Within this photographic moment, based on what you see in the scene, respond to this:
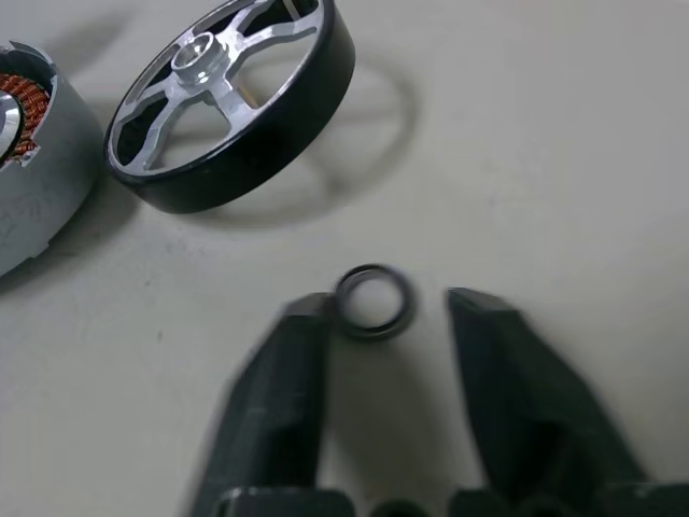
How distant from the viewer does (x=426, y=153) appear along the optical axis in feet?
0.434

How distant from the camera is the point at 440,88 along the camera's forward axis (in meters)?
0.145

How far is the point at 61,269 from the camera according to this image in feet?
0.435

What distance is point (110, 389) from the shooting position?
10.9 cm

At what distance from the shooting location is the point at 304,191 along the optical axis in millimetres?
134

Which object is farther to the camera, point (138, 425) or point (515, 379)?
point (138, 425)

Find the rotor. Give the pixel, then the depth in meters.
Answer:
(231, 91), 0.120 meters

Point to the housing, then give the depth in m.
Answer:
(38, 162), 0.122 m

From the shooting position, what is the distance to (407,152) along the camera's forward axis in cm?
13.4

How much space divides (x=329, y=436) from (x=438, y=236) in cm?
5.9

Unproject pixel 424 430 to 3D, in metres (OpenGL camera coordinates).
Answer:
(0.018, -0.037, -0.090)

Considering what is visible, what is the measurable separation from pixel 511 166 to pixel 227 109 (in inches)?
3.27

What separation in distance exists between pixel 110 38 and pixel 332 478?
218 millimetres

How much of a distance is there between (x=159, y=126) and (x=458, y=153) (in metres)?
0.093

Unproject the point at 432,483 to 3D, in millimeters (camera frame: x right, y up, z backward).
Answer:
(19, -45, -84)

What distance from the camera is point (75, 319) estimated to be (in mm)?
124

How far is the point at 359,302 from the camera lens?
110 mm

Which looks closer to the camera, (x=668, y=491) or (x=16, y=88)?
(x=668, y=491)

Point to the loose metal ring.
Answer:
(374, 301)

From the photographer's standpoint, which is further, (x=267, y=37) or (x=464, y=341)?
(x=267, y=37)
